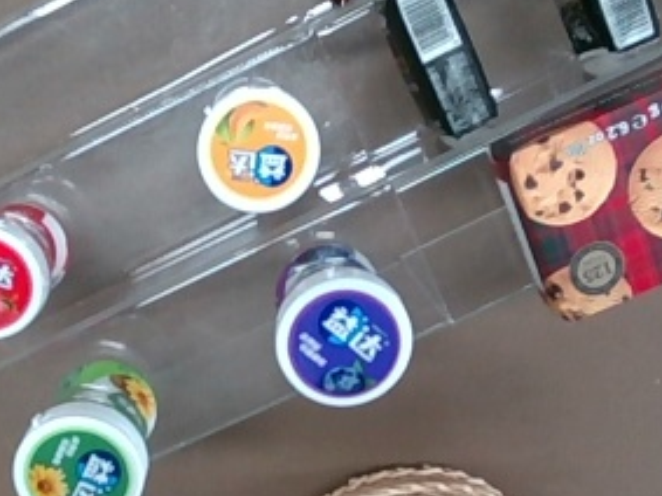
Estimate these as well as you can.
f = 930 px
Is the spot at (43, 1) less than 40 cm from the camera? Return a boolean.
false
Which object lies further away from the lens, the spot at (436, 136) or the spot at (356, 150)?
spot at (356, 150)
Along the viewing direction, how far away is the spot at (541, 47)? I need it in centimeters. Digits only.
57.7
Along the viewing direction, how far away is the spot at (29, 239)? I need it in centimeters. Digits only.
40.9
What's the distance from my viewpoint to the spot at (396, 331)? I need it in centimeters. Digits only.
38.0
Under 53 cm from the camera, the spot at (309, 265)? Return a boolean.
true
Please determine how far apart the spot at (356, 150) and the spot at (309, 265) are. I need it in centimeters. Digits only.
18.0
